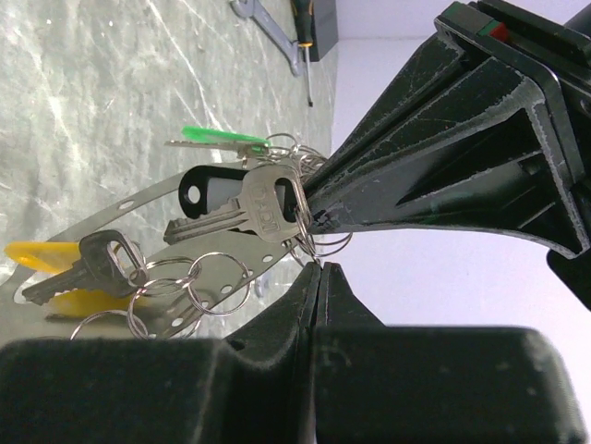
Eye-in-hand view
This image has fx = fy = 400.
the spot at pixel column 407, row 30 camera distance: 32.0 inches.
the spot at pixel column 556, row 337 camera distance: 25.3 inches.
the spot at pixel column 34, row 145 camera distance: 8.4 inches.
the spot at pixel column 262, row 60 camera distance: 18.7 inches.
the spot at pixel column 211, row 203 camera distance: 6.0 inches.
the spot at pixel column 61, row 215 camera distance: 9.0 inches.
